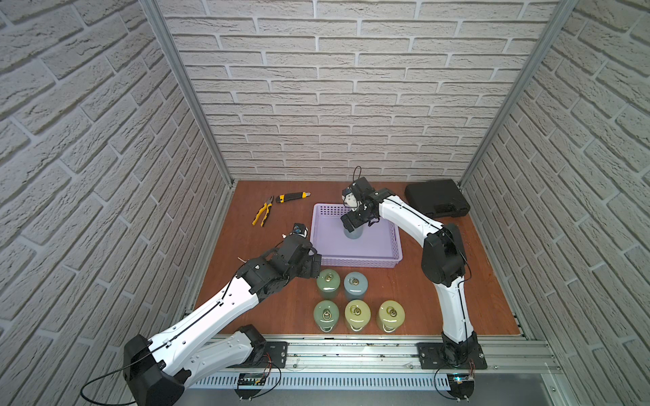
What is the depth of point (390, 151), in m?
1.13
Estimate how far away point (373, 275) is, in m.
0.93
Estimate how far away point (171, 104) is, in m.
0.82
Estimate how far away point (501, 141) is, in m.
0.99
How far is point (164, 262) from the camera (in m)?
0.79
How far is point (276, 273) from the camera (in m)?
0.53
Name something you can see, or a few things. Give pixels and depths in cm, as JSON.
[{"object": "blue tea canister", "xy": [355, 283], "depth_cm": 80.9}, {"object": "black plastic tool case", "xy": [442, 198], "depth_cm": 110.0}, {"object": "yellow black utility knife", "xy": [279, 199], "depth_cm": 113.9}, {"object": "aluminium base rail", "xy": [326, 362], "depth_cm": 74.7}, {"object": "yellow black pliers", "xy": [266, 206], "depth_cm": 110.6}]
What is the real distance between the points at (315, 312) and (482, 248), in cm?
72.5
